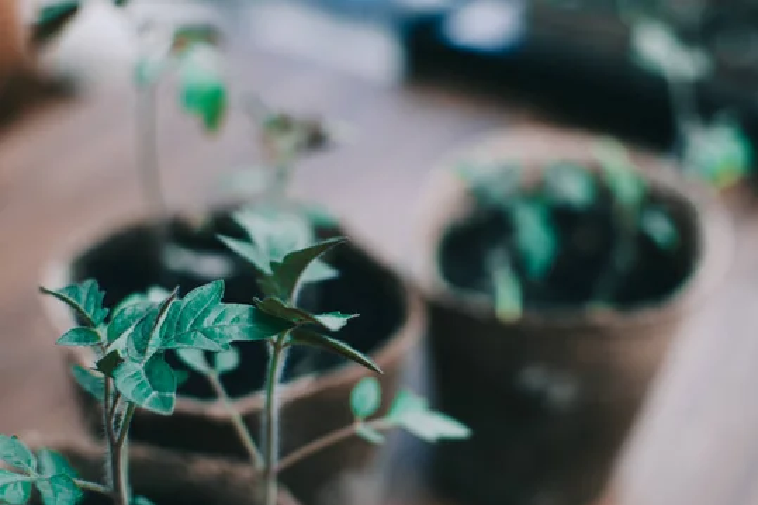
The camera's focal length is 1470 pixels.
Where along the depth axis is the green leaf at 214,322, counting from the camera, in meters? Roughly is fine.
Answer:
0.25
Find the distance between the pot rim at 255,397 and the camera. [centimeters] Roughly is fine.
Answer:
32
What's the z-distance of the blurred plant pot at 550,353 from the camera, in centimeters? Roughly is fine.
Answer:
37
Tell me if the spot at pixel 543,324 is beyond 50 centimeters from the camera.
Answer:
no
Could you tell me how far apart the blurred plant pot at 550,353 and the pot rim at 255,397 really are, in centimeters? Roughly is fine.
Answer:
8
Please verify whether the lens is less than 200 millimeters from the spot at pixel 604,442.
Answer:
no
